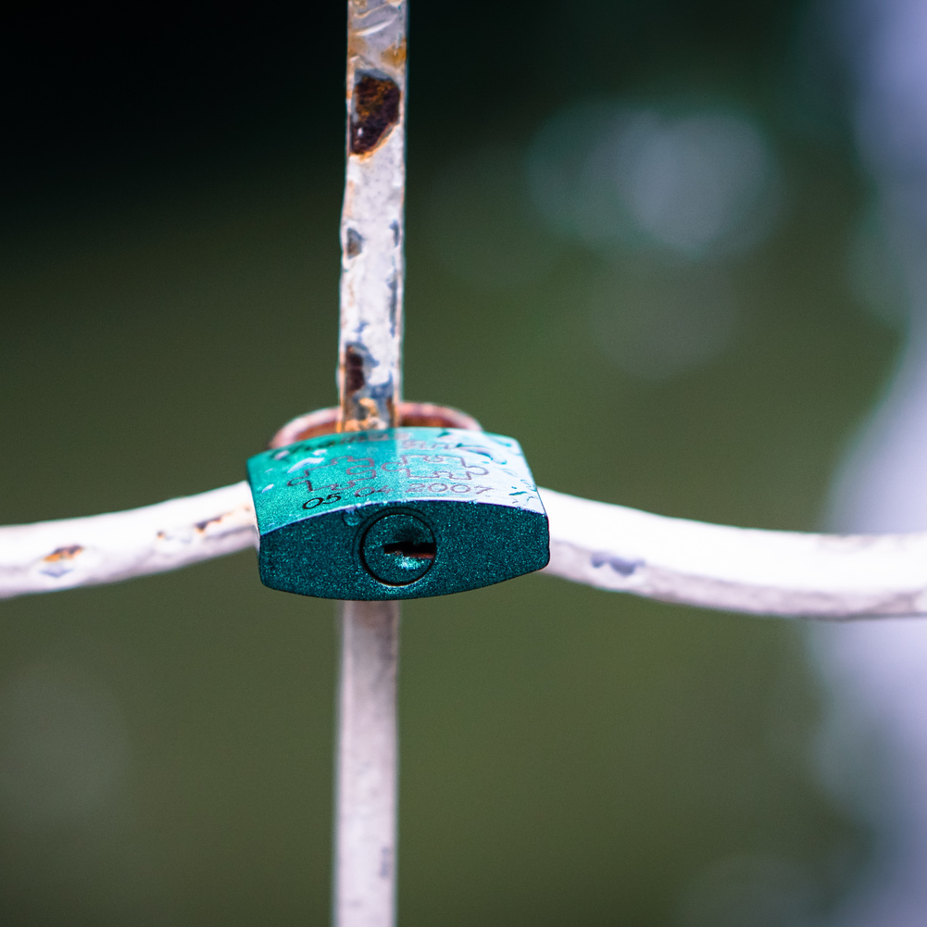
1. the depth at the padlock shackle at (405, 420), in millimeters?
156 mm
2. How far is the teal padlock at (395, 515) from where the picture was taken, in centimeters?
11.9 cm
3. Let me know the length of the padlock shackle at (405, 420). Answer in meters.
0.032 m
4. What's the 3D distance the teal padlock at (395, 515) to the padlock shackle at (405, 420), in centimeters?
4.0 cm
